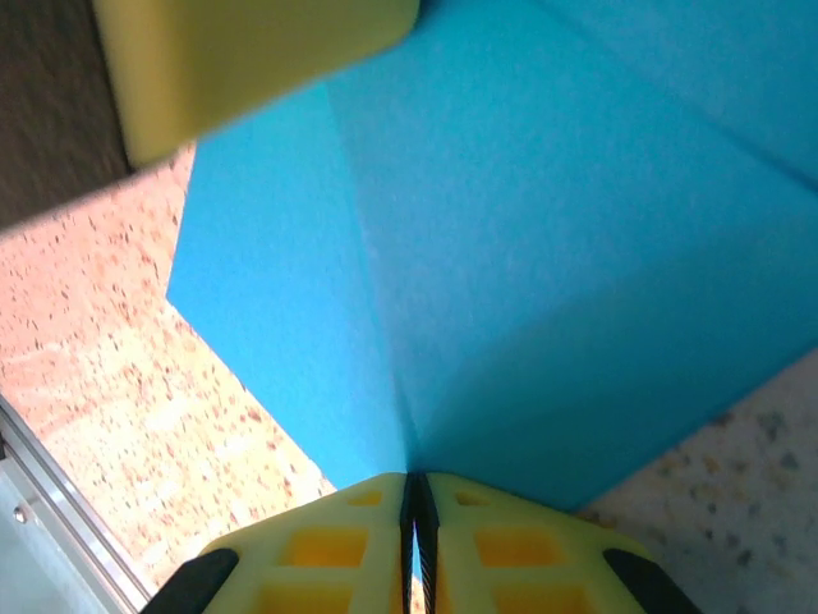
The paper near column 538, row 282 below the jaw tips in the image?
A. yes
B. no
B
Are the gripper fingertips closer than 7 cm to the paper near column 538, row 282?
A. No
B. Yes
B
